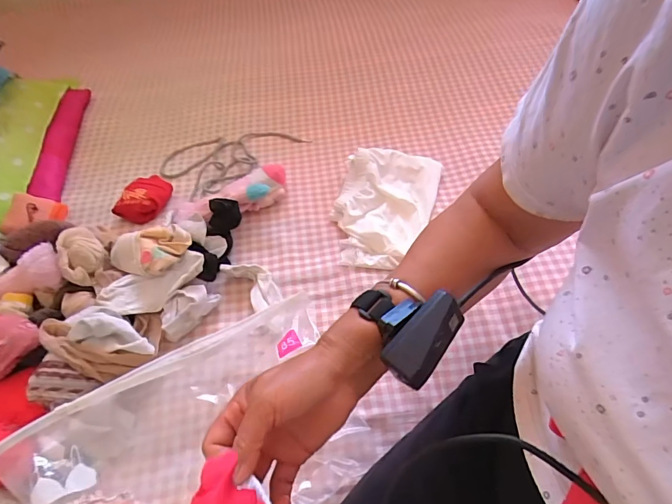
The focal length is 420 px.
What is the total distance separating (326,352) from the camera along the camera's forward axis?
0.324 metres

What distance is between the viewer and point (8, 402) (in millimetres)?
498

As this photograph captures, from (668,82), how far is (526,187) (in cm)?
11.8

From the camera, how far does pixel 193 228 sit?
642mm

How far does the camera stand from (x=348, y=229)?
64.4cm

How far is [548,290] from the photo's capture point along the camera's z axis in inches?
22.96

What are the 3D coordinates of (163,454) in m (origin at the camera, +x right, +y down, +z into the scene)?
(-0.198, 0.232, 0.486)

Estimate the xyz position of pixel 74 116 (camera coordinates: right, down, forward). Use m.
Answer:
(-0.512, -0.266, 0.828)

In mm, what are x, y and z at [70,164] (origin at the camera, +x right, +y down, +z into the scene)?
(-483, -160, 771)

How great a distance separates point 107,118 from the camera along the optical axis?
0.871 meters

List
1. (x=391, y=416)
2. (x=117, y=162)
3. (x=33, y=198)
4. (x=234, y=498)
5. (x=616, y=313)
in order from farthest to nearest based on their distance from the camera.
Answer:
(x=117, y=162), (x=33, y=198), (x=391, y=416), (x=234, y=498), (x=616, y=313)

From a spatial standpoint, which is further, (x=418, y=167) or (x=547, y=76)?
(x=418, y=167)

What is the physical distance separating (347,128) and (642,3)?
0.785 metres

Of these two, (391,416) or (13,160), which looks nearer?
(391,416)

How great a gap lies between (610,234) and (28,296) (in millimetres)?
649

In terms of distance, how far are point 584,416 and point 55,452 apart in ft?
1.638

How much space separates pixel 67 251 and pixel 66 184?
26.0cm

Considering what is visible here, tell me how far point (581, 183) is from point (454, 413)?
0.257 metres

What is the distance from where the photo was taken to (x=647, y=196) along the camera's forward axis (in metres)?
0.175

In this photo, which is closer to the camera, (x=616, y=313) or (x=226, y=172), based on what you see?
(x=616, y=313)

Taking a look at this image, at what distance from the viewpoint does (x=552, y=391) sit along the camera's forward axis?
234 millimetres

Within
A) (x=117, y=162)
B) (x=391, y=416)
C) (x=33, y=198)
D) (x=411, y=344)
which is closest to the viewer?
(x=411, y=344)

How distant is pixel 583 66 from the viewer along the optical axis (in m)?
0.207
